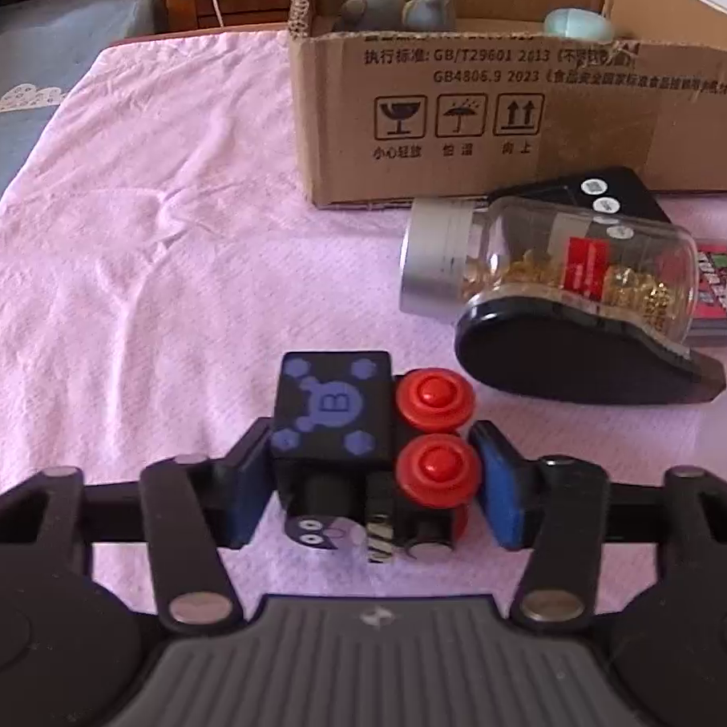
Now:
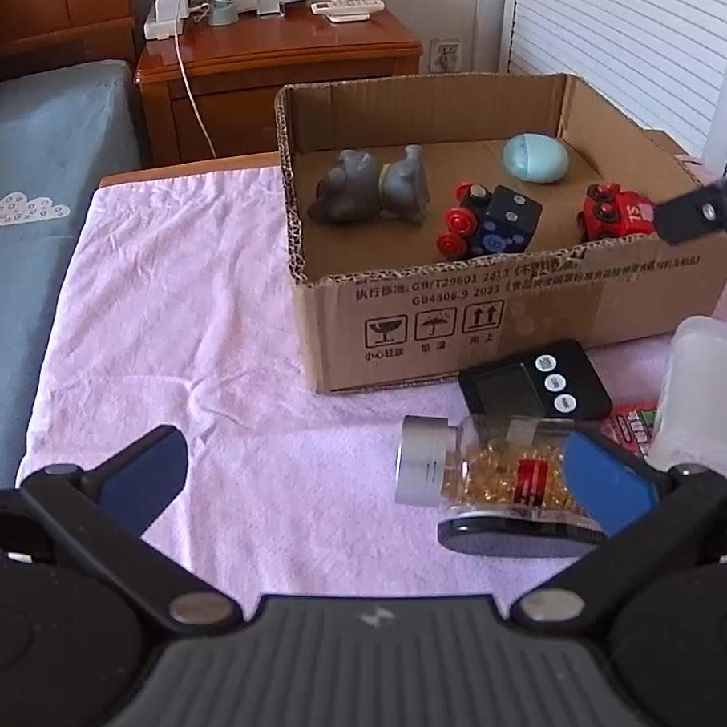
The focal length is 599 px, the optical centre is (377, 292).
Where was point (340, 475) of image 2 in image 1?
[330, 289]
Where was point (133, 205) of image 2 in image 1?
[137, 59]
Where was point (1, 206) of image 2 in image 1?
[8, 95]
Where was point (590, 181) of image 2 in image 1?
hidden
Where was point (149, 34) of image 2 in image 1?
out of view
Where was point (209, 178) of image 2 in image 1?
[222, 37]
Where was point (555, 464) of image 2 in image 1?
[615, 255]
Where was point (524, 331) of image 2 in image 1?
[567, 154]
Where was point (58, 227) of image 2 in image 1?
hidden
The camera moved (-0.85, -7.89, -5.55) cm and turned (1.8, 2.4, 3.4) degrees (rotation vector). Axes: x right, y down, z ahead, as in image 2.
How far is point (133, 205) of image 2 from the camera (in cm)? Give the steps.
Match in image 1: (137, 59)
Lens distortion: too large to triangulate
Depth ~ 44.3 cm
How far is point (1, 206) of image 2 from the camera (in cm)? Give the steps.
Match in image 1: (8, 95)
Lens distortion: too large to triangulate
Depth ~ 60.1 cm
